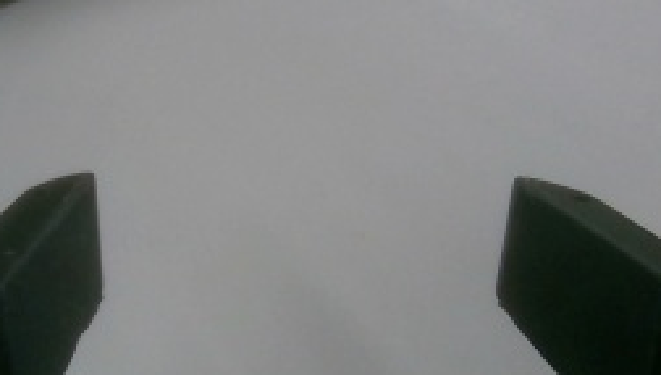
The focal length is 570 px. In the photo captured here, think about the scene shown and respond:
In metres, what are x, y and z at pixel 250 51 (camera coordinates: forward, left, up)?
(0.317, 0.045, 0.077)

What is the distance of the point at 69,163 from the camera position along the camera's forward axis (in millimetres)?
259

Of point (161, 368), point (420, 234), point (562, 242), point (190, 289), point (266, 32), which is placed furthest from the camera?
point (266, 32)

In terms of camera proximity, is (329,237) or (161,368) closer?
(161,368)

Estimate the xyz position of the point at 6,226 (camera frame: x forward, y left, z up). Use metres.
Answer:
(0.075, 0.045, -0.006)

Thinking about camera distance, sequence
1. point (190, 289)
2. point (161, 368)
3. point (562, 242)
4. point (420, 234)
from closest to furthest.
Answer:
1. point (562, 242)
2. point (161, 368)
3. point (190, 289)
4. point (420, 234)

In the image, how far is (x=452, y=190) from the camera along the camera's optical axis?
262 millimetres

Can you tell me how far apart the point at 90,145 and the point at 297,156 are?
0.334 ft

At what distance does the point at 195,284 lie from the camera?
0.225m

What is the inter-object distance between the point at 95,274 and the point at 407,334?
148 mm

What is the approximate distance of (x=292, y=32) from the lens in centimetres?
32.8

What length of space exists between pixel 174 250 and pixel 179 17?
166 millimetres

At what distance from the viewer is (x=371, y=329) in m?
0.219

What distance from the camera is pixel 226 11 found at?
33.8 centimetres

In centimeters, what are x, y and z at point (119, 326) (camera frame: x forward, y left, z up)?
(21.2, 8.1, -5.4)

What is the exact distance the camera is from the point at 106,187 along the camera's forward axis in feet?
0.827

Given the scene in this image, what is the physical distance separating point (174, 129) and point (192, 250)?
0.235 ft

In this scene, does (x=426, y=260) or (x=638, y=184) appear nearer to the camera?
(x=426, y=260)

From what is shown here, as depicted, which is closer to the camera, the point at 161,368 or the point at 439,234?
the point at 161,368

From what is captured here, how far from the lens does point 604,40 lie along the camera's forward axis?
0.332 metres

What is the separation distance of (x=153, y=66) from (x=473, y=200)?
181 millimetres

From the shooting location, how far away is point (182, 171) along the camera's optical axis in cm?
26.0
